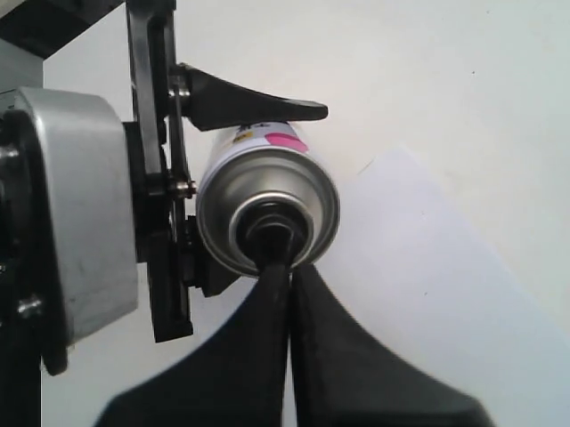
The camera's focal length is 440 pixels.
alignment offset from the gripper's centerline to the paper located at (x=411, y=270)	8.9 centimetres right; 8.4 centimetres down
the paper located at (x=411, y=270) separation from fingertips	21.0 centimetres
